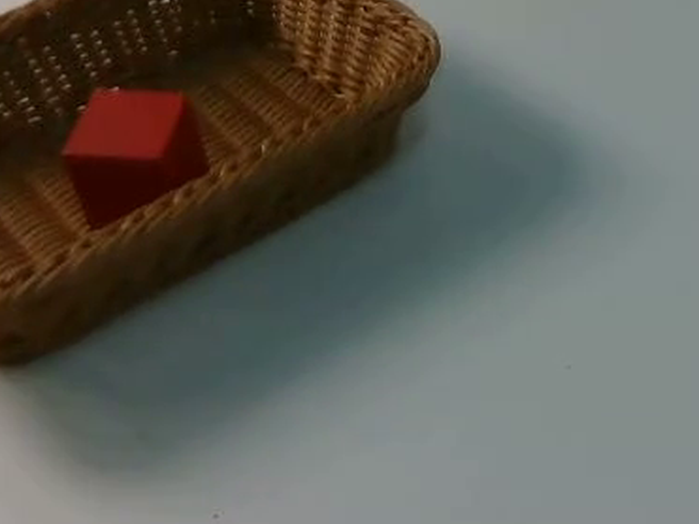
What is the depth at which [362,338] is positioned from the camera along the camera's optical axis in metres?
0.538

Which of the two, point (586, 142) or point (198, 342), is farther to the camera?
point (586, 142)

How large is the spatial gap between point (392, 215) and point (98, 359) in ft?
0.537

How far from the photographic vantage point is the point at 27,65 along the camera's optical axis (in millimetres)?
648

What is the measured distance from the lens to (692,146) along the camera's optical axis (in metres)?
0.617

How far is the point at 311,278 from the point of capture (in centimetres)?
56.9

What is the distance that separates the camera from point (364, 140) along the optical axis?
0.592 m

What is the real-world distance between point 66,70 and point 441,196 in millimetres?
222

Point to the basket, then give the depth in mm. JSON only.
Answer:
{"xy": [266, 159], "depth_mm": 536}

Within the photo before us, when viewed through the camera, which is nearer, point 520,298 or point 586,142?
point 520,298

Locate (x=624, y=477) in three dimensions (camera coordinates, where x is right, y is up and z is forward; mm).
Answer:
(115, -90, 468)

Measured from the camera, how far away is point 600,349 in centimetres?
52.0

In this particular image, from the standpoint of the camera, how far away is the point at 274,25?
0.698 m

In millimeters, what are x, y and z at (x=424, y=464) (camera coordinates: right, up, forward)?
(32, -86, 483)

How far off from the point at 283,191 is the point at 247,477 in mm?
152

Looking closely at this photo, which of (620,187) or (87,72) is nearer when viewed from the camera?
(620,187)

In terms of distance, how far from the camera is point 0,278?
0.498m
